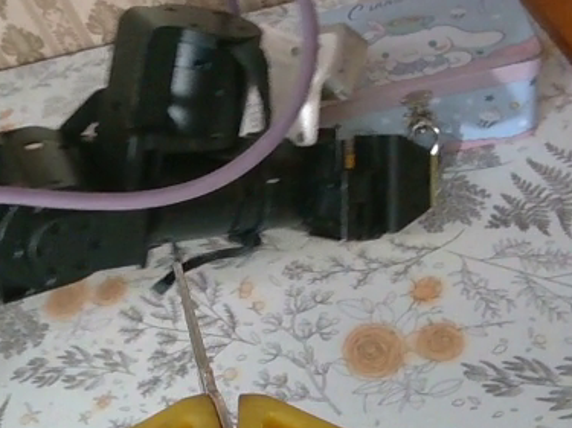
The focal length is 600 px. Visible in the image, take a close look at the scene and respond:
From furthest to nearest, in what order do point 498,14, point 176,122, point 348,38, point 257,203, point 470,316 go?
1. point 498,14
2. point 470,316
3. point 348,38
4. point 257,203
5. point 176,122

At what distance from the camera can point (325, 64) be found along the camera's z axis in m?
0.352

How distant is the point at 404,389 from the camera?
14.66 inches

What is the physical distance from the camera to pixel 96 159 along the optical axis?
29.6cm

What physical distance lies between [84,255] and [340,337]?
0.649 feet

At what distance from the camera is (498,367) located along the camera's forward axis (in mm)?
367

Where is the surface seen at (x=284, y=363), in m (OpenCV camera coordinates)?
(-0.002, 0.100, 0.403)

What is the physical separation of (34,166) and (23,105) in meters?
0.521

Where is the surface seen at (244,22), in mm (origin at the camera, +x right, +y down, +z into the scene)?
(-21, -98, 301)

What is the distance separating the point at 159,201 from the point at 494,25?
31.7cm

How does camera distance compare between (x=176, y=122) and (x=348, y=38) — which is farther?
(x=348, y=38)

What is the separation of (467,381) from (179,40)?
10.11 inches

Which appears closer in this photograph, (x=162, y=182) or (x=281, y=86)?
(x=162, y=182)

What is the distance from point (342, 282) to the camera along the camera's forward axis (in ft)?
1.418

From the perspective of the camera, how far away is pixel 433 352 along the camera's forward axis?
1.254 ft

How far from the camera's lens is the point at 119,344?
1.465 ft

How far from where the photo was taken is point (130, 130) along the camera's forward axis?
0.270m

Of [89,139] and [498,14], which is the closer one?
[89,139]

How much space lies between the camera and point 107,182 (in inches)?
11.31

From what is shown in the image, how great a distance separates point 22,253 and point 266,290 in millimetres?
220

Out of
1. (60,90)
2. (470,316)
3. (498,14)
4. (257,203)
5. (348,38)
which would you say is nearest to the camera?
(257,203)

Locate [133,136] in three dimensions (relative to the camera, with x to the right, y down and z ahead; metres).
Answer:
(-0.071, -0.036, 0.269)

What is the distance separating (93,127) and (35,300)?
0.247 m
